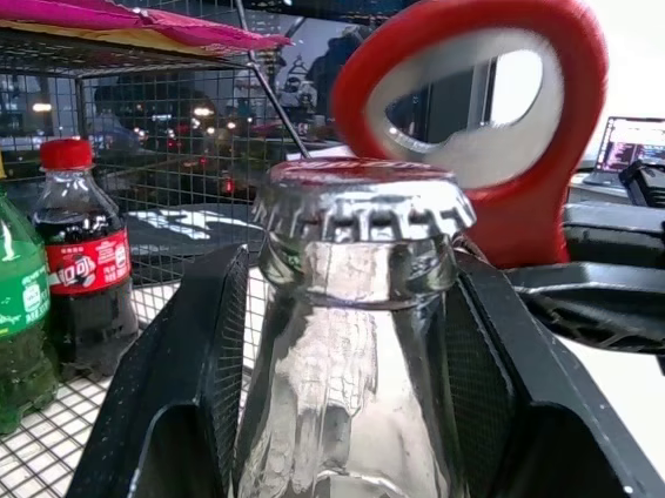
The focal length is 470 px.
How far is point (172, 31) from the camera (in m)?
0.197
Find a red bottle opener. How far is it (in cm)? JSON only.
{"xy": [515, 167], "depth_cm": 9.6}
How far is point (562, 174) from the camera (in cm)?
9.0
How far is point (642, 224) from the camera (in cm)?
12.5
